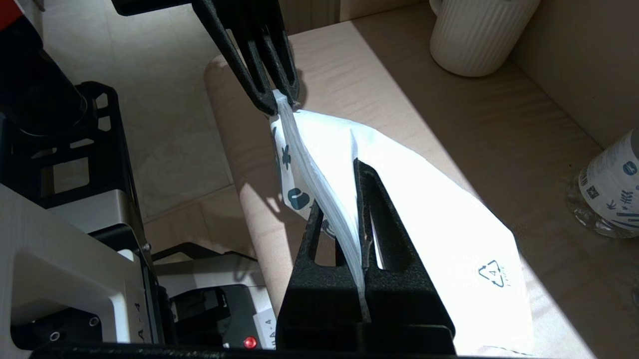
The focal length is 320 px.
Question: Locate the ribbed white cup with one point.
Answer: [479, 35]

